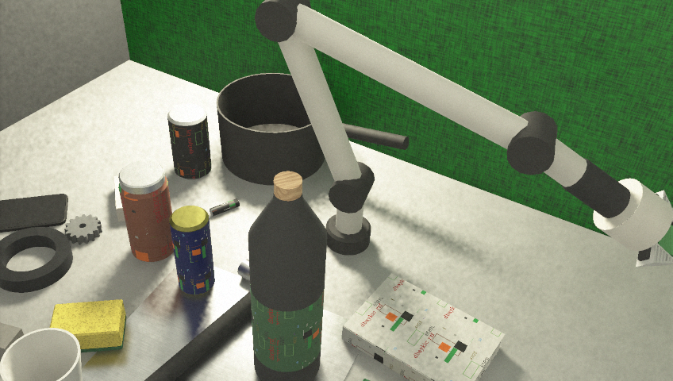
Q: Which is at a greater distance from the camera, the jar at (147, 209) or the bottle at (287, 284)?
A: the jar
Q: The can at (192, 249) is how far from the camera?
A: 35.4 in
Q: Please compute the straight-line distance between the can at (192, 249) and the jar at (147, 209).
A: 3.9 in
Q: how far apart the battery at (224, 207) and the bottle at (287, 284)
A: 16.1 in
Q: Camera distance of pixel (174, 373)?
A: 32.9 in
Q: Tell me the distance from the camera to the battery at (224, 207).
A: 43.3 in
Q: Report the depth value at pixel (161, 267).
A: 39.6 in
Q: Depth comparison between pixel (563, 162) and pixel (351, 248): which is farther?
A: pixel (351, 248)
